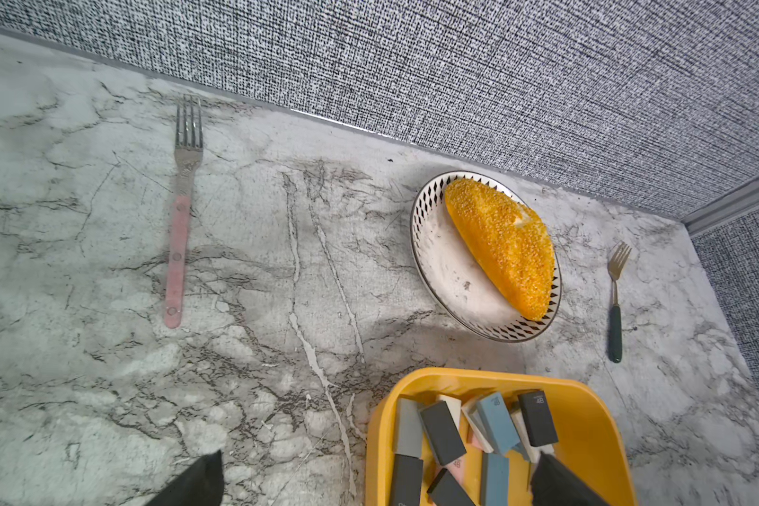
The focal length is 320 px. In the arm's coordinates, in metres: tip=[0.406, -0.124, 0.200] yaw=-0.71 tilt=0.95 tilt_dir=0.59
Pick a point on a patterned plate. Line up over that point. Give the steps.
Patterned plate: at (456, 280)
Going straight down, the gripper lands at: (288, 453)
Gap right in the image ≈ 0.167 m
Gap up in the image ≈ 0.163 m
Image right, in the arm's axes = (cos(yaw), sin(yaw)) = (cos(-0.71), sin(-0.71)) = (0.758, -0.652)
Image up, in the arm's axes = (-sin(yaw), cos(yaw)) = (0.652, 0.758)
Move = gap right × image right + gap up × image up = 0.167 × (0.758, -0.652) + 0.163 × (0.652, 0.758) = (0.233, 0.015) m
New position = tip + move = (0.406, -0.124) + (0.233, 0.015) = (0.639, -0.109) m
Length of the move = √(0.233² + 0.015²) = 0.233 m
Already lined up (within 0.02 m)? 0.233 ≥ 0.02, so no
